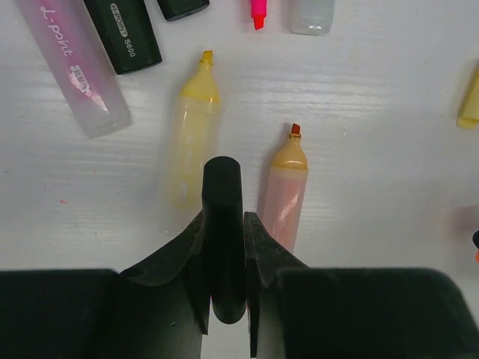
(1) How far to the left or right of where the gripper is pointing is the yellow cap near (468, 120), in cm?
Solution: 15.8 cm right to line up with the yellow cap near (468, 120).
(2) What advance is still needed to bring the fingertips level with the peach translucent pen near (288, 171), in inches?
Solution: Approx. 1.2 in.
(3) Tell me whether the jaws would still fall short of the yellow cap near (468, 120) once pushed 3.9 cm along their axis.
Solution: yes
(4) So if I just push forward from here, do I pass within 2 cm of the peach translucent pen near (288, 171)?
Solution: no
